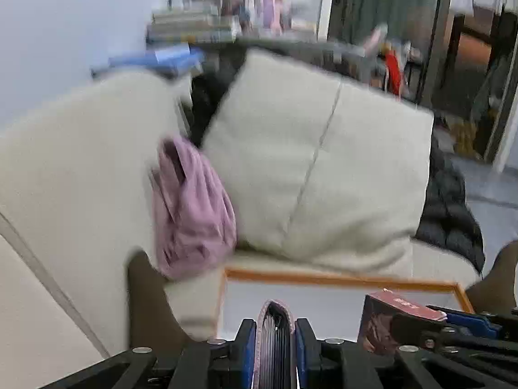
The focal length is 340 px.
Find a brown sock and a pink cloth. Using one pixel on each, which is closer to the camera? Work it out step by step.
Brown sock: at (155, 327), depth ≈ 39.4 cm
Pink cloth: at (193, 210), depth ≈ 48.6 cm
Compare the depths: 39.4 < 48.6
Closer to the camera: brown sock
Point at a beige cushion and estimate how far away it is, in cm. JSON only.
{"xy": [320, 160], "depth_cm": 56.8}
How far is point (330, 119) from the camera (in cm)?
59.4
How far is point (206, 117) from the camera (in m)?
0.70
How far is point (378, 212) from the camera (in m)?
0.56
